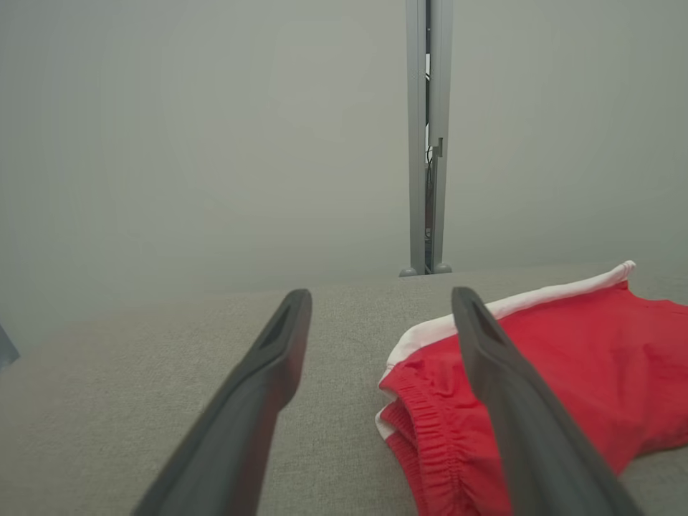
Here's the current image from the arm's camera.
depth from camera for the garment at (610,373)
21.2 centimetres

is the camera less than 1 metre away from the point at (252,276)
yes

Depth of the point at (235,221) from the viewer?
67.8 centimetres

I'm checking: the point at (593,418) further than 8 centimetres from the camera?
yes

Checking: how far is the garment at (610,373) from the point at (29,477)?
39.0 centimetres

